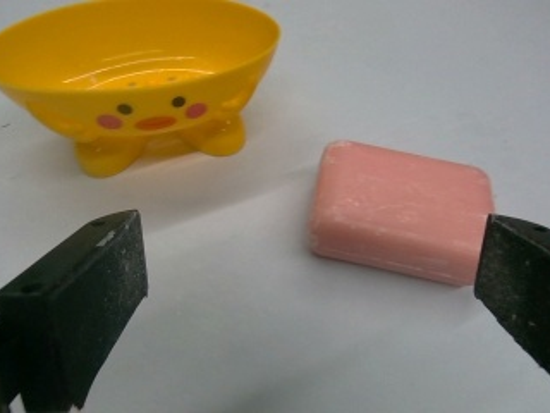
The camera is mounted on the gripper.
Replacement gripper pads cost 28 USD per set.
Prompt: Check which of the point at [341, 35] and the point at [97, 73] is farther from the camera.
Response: The point at [341, 35]

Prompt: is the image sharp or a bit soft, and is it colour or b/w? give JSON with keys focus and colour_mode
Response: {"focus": "a bit soft", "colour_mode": "colour"}

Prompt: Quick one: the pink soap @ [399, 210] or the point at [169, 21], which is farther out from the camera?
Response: The point at [169, 21]

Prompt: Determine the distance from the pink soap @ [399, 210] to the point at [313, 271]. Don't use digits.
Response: Forty-five millimetres

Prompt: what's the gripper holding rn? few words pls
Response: Nothing, jaws are open

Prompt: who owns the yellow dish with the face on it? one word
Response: Unknown

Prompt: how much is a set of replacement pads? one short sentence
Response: A set of replacement pads costs 28 USD.

